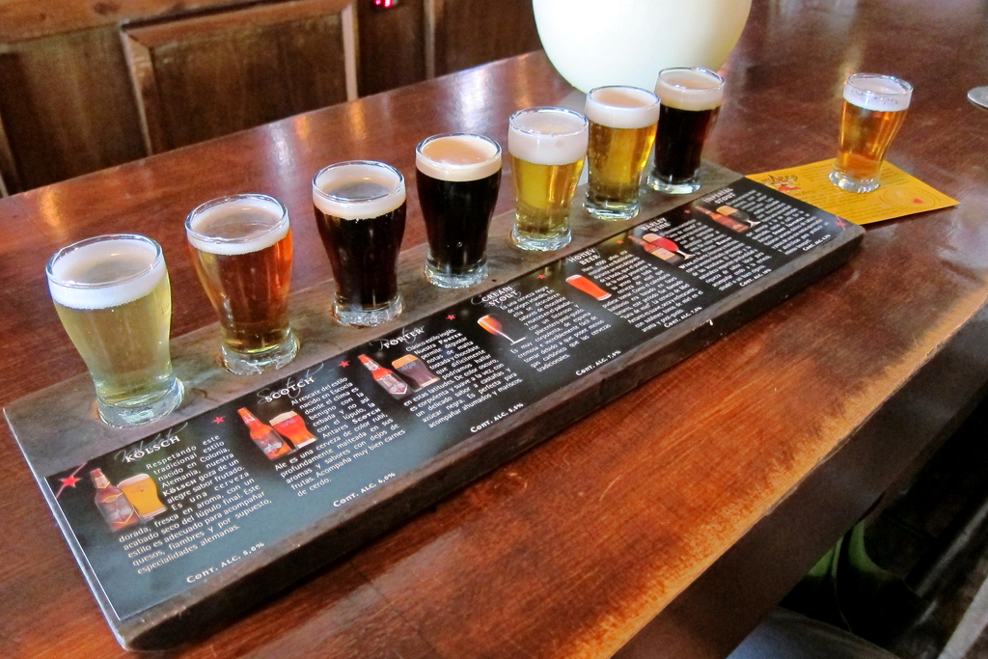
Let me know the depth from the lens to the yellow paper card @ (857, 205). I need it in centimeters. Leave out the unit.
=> 77.7
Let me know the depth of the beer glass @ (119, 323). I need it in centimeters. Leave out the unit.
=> 52.6
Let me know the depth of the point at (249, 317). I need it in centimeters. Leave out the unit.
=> 57.0
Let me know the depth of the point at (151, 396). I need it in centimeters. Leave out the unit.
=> 54.9
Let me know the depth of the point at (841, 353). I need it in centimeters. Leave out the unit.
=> 63.0
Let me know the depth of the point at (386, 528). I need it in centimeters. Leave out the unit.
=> 51.4
